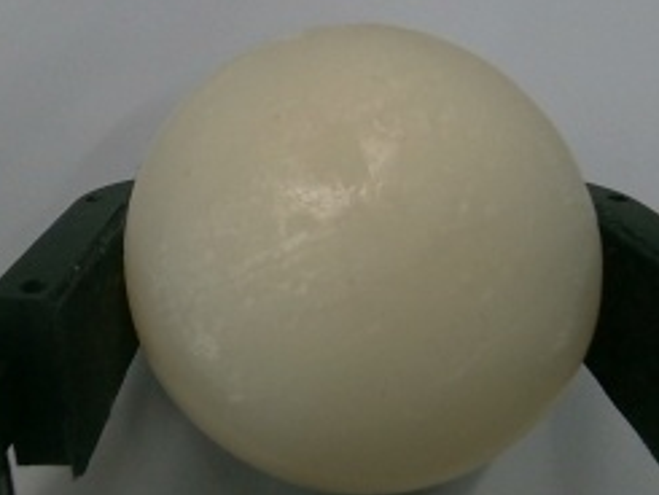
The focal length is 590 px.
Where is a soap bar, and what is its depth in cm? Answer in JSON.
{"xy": [364, 243], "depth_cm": 6.3}
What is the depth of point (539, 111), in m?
0.075
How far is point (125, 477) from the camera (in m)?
0.097
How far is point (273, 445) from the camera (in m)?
0.063
